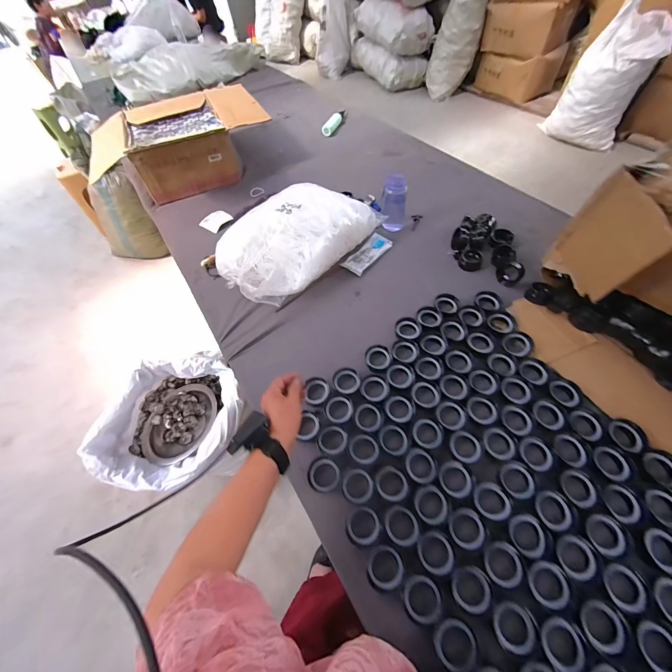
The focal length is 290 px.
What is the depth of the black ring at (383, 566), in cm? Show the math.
Endpoints: (385, 545), (385, 592)
Real size ≈ 8.4 cm
Size in the image = 592 − 545 = 47 px
Distance = focal length × real size / size in the image = 290 × 8.4 / 47 = 51.8 cm
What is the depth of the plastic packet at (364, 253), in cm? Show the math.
Endpoints: (349, 271), (385, 237)
Real size ≈ 16.3 cm
Size in the image = √((385 − 349)² + (271 − 237)²) = 50 px
Distance = focal length × real size / size in the image = 290 × 16.3 / 50 = 94.5 cm
